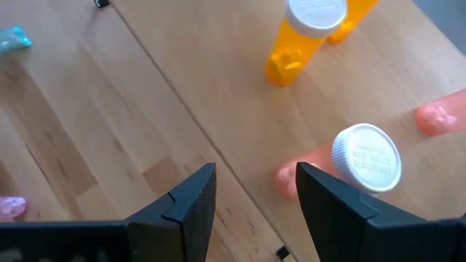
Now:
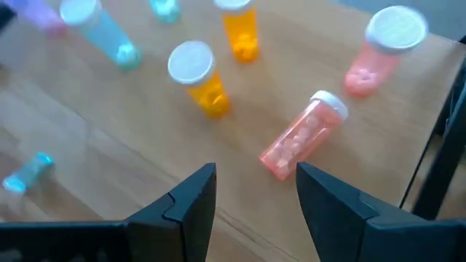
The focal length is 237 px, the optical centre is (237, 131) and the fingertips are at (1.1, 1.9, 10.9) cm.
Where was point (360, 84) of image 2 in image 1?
[435, 120]
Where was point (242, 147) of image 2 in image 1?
[290, 130]
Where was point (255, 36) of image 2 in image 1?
[355, 25]
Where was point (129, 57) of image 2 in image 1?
out of view
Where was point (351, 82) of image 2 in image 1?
[427, 114]
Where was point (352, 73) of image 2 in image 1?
[433, 106]
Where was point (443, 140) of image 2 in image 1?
out of view
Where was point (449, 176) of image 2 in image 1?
out of view
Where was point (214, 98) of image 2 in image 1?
[288, 63]
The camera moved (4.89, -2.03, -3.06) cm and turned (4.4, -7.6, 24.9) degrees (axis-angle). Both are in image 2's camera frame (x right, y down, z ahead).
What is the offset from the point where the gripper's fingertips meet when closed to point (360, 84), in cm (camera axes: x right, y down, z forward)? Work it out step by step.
Match in image 1: (435, 120)
Lens distortion: small
Corrected for the turn = (435, 120) rotated by (-4.4, 7.6, -24.9) degrees = (468, 39)
Parallax in x = 468 − 360 = 108 px
Pixels from centre = 468 − 237 = 231 px
Depth = (focal length × move right − pixels from centre × move ahead) ÷ parallax = (237 × 4.89 − 231 × (-3.06)) ÷ 108 = (1158.93 − (-706.86)) ÷ 108 = 1865.79 ÷ 108 = 17.3 cm
Right of the camera = (x − centre x) × depth ÷ focal length = (360 − 237) × 17.3 ÷ 237 = 9.0 cm
Down from the camera = (y − centre y) × depth ÷ focal length = (84 − 131) × 17.3 ÷ 237 = -3.4 cm
From the fingertips = (right, down, depth) − fingertips = (9.0, -3.4, 17.3) − (1.1, 1.9, 10.9) = (7.9, -5.3, 6.4) cm
Between the fingers? no
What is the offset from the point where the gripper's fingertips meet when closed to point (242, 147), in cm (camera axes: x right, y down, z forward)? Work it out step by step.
Match in image 1: (290, 130)
Lens distortion: small
Corrected for the turn = (290, 130) rotated by (-4.4, 7.6, -24.9) degrees = (321, 118)
Parallax in x = 321 − 242 = 79 px
Pixels from centre = 321 − 237 = 84 px
Depth = (focal length × move right − pixels from centre × move ahead) ÷ parallax = (237 × 4.89 − 84 × (-3.06)) ÷ 79 = (1158.93 − (-257.04)) ÷ 79 = 1415.97 ÷ 79 = 17.9 cm
Right of the camera = (x − centre x) × depth ÷ focal length = (242 − 237) × 17.9 ÷ 237 = 0.4 cm
Down from the camera = (y − centre y) × depth ÷ focal length = (147 − 131) × 17.9 ÷ 237 = 1.2 cm
From the fingertips = (right, down, depth) − fingertips = (0.4, 1.2, 17.9) − (1.1, 1.9, 10.9) = (-0.7, -0.7, 7.0) cm
Between the fingers? no
